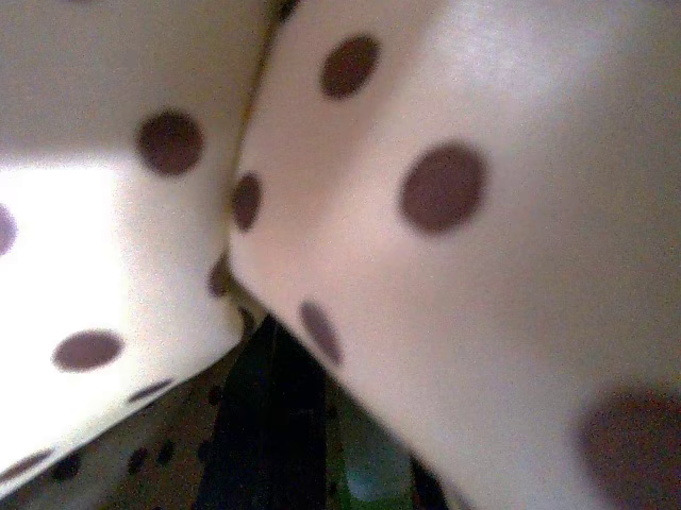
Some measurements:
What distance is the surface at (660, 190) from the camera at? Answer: 42 millimetres
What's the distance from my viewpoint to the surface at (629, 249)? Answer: 42 millimetres
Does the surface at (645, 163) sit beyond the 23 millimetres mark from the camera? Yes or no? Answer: Yes
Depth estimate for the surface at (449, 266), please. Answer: 51 millimetres
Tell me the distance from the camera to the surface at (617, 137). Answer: 44 millimetres
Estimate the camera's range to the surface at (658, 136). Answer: 42 millimetres
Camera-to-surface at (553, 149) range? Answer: 47 millimetres
